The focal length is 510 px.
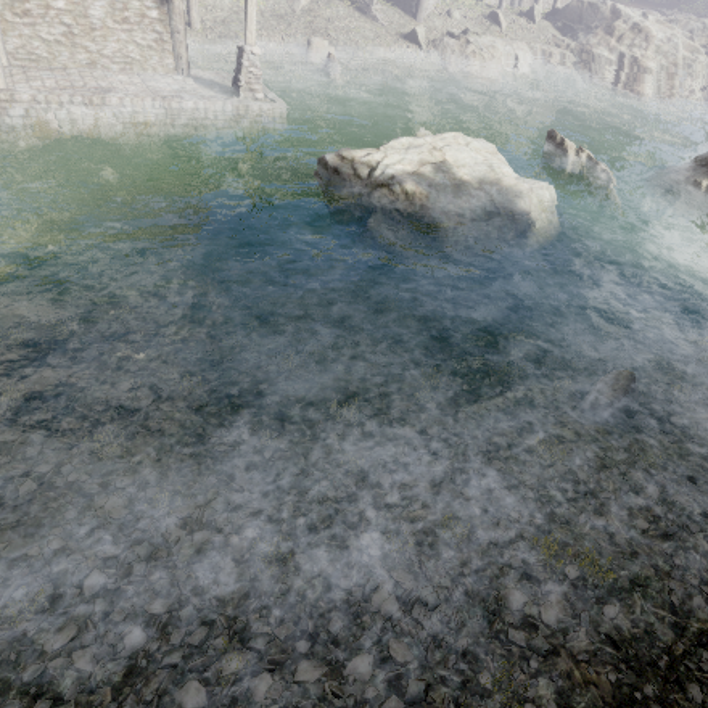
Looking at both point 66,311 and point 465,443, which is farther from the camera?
point 66,311

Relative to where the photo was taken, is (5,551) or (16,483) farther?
(16,483)

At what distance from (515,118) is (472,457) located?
1937 centimetres

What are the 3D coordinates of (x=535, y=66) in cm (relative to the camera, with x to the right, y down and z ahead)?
(1016, -1616, 2652)

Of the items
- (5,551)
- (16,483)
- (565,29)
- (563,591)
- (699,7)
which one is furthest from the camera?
(699,7)

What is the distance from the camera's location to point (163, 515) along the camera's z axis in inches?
261

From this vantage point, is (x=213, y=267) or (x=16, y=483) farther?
(x=213, y=267)

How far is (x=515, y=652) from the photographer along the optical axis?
5.16 meters

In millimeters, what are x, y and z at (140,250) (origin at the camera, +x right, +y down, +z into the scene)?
(-4428, -2256, 11394)

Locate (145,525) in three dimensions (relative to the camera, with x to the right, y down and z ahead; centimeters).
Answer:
(-234, 193, 651)

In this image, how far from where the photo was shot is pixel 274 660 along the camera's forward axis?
5.19 metres

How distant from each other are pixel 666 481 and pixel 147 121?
15.9m

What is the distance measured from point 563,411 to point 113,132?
14616mm

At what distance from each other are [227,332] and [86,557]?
14.1 feet

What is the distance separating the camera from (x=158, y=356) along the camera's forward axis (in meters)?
8.95

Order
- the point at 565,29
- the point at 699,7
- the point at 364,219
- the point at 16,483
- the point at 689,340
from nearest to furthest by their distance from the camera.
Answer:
the point at 16,483 → the point at 689,340 → the point at 364,219 → the point at 565,29 → the point at 699,7

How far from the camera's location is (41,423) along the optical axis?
774cm

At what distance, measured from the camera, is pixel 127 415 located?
7.92 m

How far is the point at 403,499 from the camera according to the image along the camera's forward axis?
22.2ft

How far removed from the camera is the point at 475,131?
64.7ft

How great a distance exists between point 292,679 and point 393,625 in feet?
3.41

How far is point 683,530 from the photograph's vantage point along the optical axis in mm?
6258

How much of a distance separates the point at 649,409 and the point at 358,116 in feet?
50.1
